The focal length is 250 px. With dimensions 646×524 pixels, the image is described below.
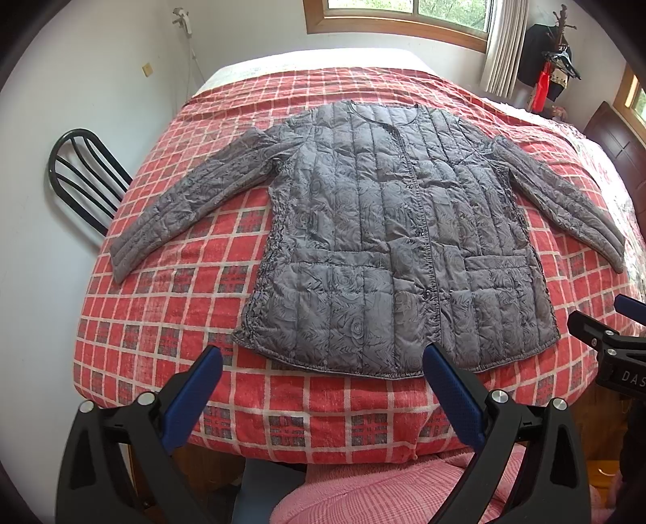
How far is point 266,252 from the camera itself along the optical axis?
33.1 centimetres

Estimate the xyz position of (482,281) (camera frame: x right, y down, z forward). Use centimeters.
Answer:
(21.3, 0.9, 28.3)

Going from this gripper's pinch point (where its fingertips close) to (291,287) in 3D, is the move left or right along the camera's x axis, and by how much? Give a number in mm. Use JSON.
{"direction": "left", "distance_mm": 38}

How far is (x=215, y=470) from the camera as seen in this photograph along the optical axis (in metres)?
0.704

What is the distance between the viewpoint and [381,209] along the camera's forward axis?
0.341m

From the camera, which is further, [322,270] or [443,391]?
[322,270]

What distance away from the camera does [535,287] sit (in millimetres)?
267

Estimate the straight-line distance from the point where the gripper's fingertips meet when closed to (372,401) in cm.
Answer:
16.7

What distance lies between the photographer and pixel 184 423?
2.91 inches

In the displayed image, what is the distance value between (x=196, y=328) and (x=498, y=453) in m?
0.356

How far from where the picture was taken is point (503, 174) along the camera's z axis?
35.0 cm

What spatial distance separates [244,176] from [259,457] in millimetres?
435

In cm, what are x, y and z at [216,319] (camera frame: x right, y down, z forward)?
(-14.7, 6.1, 31.8)

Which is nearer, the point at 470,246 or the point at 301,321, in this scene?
the point at 301,321

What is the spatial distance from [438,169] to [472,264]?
0.192 meters

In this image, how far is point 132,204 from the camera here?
1.519ft

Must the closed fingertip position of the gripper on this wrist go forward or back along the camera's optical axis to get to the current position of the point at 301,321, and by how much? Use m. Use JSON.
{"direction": "forward", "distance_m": 0.148}

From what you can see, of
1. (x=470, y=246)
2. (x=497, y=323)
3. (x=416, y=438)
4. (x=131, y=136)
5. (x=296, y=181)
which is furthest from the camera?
(x=131, y=136)

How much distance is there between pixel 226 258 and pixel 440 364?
13.09 inches

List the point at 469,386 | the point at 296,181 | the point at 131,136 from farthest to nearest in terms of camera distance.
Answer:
the point at 131,136, the point at 296,181, the point at 469,386

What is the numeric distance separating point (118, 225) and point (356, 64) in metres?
0.939

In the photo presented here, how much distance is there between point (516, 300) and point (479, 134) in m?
0.425

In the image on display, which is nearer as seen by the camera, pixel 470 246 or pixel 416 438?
pixel 416 438

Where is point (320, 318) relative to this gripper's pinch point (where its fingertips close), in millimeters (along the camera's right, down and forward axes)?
(-2, 15, 150)

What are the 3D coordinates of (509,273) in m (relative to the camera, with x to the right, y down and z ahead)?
(0.270, -0.002, 0.285)

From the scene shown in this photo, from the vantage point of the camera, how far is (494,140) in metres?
0.400

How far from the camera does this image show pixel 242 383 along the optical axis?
277 mm
